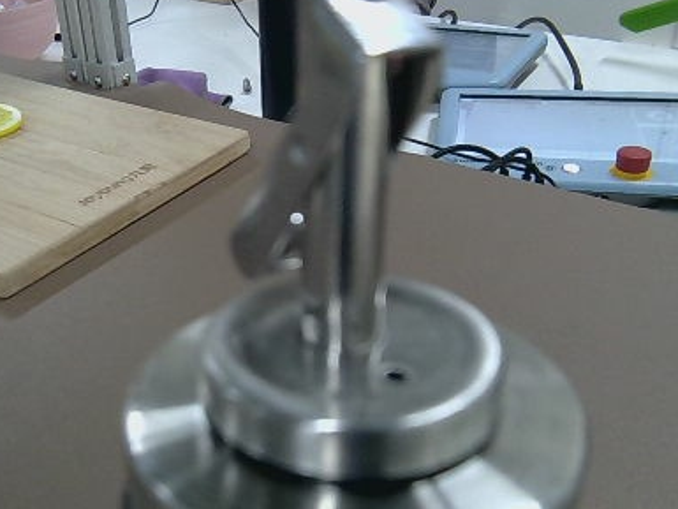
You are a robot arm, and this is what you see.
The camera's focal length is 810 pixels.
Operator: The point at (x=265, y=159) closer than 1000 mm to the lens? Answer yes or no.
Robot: yes
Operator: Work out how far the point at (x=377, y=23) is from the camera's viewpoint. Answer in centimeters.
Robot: I'd say 14.2 cm.
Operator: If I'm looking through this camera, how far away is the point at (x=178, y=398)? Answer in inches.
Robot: Approximately 6.9 in.
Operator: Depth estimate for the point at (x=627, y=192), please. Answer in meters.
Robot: I'd say 0.728 m.
